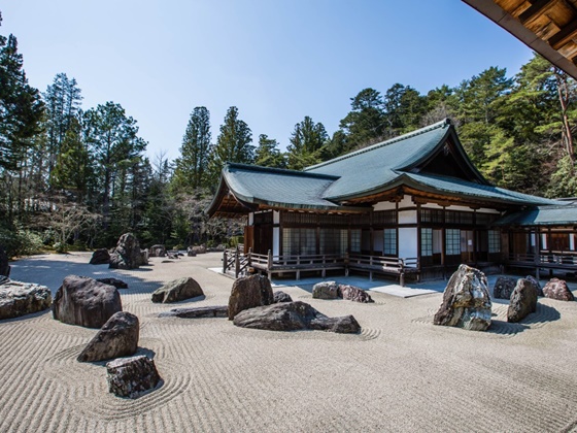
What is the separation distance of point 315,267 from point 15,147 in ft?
73.9

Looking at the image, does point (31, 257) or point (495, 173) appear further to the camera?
point (495, 173)

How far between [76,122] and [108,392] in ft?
115

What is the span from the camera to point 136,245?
1653 centimetres

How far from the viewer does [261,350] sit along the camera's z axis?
508 centimetres

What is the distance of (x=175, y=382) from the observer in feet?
12.9

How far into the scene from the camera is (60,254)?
2386 centimetres

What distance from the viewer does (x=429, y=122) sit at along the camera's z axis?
32.6 meters

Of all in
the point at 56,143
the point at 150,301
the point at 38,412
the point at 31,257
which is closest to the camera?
the point at 38,412

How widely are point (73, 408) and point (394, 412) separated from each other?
3.41 meters

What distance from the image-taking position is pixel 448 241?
1289 cm

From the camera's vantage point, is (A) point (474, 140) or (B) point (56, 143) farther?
(B) point (56, 143)

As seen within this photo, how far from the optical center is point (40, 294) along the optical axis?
7.72 meters

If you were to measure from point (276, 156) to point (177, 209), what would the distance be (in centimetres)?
1662

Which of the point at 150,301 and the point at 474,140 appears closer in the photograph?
the point at 150,301

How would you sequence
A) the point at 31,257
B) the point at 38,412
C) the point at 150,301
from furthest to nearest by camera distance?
the point at 31,257
the point at 150,301
the point at 38,412

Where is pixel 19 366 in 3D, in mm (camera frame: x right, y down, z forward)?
(-3819, 2127, 4476)

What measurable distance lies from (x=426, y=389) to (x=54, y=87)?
158ft

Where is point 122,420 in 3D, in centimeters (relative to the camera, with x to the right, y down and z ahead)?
(-166, 203, 313)

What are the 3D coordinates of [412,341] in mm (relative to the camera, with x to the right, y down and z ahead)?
(2219, 2228, 5439)

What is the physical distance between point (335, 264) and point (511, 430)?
9848 millimetres

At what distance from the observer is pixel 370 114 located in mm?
43841

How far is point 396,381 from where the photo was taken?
12.9 ft
